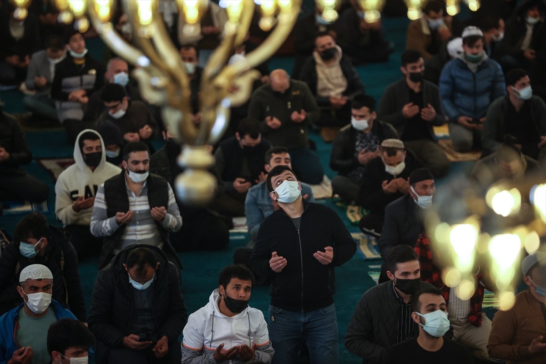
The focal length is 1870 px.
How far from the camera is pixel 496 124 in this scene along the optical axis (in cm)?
1903

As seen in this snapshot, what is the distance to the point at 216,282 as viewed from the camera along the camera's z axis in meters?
15.4

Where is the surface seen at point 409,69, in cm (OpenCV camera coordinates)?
(142, -117, 1936)

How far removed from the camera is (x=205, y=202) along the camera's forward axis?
793 centimetres

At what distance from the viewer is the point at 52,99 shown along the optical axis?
22328 mm

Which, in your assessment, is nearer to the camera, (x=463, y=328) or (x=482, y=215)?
(x=463, y=328)

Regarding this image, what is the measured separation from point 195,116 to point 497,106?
319cm

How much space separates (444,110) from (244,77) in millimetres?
12863

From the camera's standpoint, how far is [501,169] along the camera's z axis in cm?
1641

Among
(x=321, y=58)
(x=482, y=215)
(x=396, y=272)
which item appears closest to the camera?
(x=396, y=272)

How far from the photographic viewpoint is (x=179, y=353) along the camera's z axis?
41.1 ft

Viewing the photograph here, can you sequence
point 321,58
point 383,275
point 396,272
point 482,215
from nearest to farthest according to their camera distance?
point 396,272
point 383,275
point 482,215
point 321,58

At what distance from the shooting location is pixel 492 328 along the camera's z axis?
11.9 m

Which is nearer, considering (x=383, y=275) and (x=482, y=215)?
(x=383, y=275)

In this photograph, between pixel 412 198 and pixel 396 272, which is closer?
pixel 396 272

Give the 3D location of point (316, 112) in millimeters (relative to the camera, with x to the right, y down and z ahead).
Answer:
(464, -746, 19953)

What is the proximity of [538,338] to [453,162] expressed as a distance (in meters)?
8.70

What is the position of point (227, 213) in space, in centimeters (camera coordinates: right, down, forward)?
(-44, 30, 1800)

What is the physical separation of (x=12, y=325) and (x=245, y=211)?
12.2ft

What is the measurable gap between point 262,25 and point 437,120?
32.4ft

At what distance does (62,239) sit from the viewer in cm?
1328

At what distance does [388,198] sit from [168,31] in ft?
30.9

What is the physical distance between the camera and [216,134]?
25.2 feet
